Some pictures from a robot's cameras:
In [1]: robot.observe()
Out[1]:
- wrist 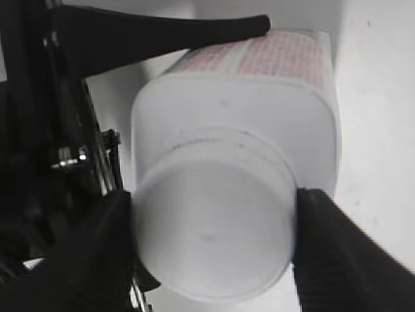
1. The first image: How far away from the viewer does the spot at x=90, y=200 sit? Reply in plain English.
It's about 17.0 cm away.
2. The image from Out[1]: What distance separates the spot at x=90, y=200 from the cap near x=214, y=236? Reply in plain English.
Roughly 7.9 cm.
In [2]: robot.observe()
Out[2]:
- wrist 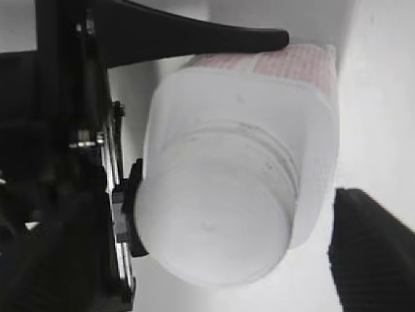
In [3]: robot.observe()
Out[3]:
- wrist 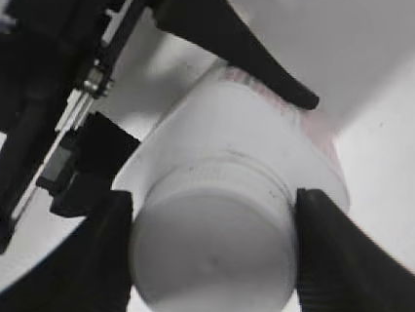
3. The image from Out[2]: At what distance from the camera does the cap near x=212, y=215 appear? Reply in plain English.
The cap near x=212, y=215 sits about 11.1 cm away.
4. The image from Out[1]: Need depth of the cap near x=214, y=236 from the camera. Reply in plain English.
Around 10.3 cm.
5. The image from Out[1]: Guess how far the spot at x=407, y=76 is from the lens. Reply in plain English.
I'd say 19.7 cm.
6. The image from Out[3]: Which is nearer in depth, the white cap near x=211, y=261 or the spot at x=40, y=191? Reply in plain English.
It looks like the white cap near x=211, y=261 is nearer.
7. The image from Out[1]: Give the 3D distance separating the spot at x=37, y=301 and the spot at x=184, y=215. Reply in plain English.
approx 3.5 cm
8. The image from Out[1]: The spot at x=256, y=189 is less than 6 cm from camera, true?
No.
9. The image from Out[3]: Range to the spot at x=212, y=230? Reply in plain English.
That's 9.9 cm.
